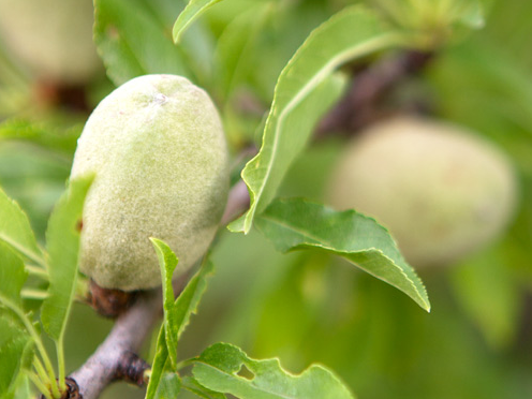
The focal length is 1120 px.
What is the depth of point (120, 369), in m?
0.175
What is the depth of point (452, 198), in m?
0.241
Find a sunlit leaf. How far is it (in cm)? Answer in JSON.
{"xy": [310, 95], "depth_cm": 19.1}
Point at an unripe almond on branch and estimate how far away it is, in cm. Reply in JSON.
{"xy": [150, 180], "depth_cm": 17.4}
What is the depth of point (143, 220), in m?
0.174
